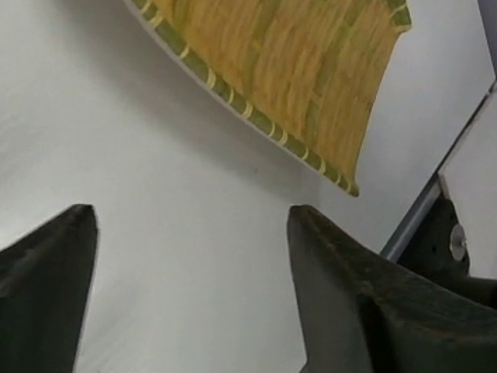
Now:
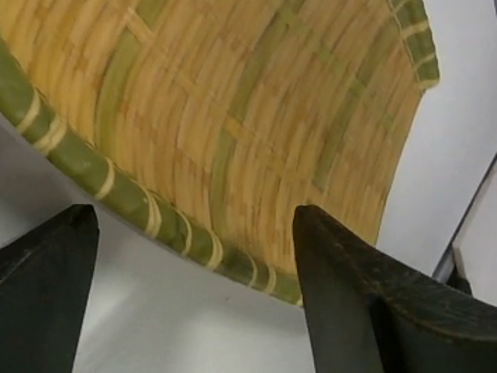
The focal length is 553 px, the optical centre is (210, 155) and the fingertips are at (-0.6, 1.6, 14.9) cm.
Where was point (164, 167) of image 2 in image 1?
[213, 60]
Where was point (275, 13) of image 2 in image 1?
out of view
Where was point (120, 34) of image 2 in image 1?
out of view
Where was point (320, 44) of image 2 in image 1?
out of view
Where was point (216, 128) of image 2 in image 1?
[244, 44]
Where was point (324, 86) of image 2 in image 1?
[321, 24]
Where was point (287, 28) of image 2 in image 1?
out of view
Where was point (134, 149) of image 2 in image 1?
[196, 44]
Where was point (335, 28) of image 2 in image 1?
out of view
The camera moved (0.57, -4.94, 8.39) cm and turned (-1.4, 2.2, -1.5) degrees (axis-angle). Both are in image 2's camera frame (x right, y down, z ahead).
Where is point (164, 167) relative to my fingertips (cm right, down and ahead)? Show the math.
Same point in image 1: (213, 60)
Lens distortion: small
Without the rotation = (213, 60) rotated by (1.4, -2.2, 1.5) degrees = (194, 46)
Shift in y = 46 − 167 = -121 px
Pixels from centre = 46 − 155 = -109 px
Depth = (focal length × move down − pixels from centre × move ahead) / shift = (553 × (-4.94) − (-109) × 8.39) / (-121) = (-2731.82 − (-914.51)) / (-121) = -1817.31 / (-121) = 15.0 cm
Right of the camera = (x − centre x) × depth / focal length = (164 − 210) × 15.0 / 553 = -1.2 cm
Down from the camera = (y − centre y) × depth / focal length = (167 − 155) × 15.0 / 553 = 0.3 cm
From the fingertips = (right, down, depth) − fingertips = (-1.2, 0.3, 15.0) − (-0.6, 1.6, 14.9) = (-0.6, -1.3, 0.1) cm
Between the fingers? maybe
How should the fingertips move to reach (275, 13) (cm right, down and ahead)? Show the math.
Same point in image 1: out of view, so can't triangulate
Depth ≈ 19.9 cm
Right of the camera = (x − centre x) × depth / focal length = (275 − 210) × 19.9 / 553 = 2.3 cm
Down from the camera = (y − centre y) × depth / focal length = (13 − 155) × 19.9 / 553 = -5.1 cm
From the fingertips = (right, down, depth) − fingertips = (2.3, -5.1, 19.9) − (-0.6, 1.6, 14.9) = (2.9, -6.7, 5.0) cm
Between the fingers? no
